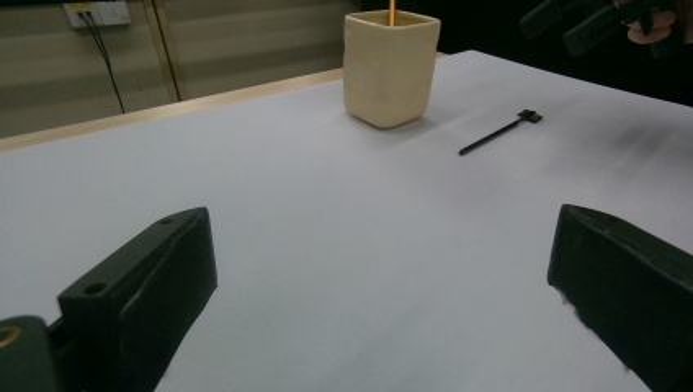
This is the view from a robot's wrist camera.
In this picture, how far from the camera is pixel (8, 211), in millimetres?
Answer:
Around 275 mm
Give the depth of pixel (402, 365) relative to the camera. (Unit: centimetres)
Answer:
Around 18 cm
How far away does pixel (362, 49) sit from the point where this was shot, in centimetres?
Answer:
Around 37 cm
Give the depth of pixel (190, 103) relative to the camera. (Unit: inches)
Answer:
Around 20 in
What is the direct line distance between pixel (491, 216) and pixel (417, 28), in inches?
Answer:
Around 8 in
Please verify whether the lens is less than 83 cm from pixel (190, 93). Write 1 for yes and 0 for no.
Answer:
0
